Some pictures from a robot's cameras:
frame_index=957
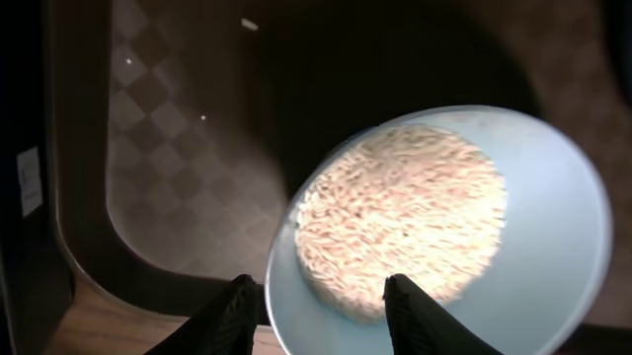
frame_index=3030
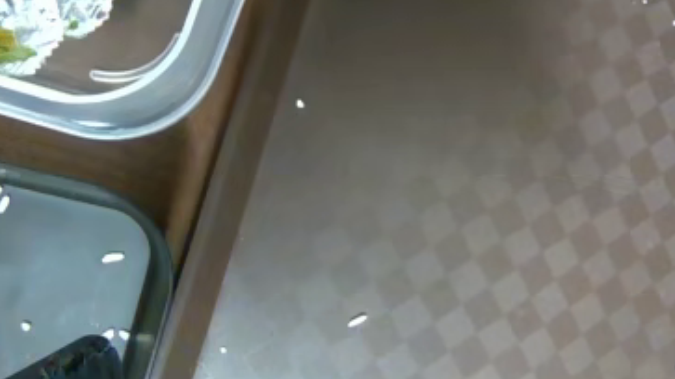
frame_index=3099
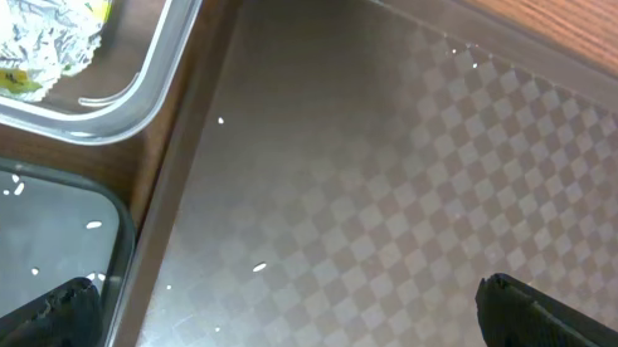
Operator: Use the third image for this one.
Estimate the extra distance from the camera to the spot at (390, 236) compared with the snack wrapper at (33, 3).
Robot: The camera's distance to the spot at (390, 236) is greater than its distance to the snack wrapper at (33, 3) by 81 millimetres.
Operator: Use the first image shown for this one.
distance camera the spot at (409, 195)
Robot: The camera is separated from the spot at (409, 195) by 128 millimetres.
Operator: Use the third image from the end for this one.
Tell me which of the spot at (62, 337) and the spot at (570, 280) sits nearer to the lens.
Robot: Looking at the spot at (62, 337) and the spot at (570, 280), the camera sits closer to the spot at (570, 280).
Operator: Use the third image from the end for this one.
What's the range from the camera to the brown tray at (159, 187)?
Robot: From where the picture was taken, the brown tray at (159, 187) is about 136 millimetres away.
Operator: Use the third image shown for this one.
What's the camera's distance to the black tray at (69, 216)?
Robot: The black tray at (69, 216) appears at a camera distance of 181 millimetres.
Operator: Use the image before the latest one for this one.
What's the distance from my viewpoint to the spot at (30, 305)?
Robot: The depth of the spot at (30, 305) is 195 millimetres.
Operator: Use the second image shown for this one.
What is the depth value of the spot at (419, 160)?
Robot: The spot at (419, 160) is at a depth of 216 millimetres.
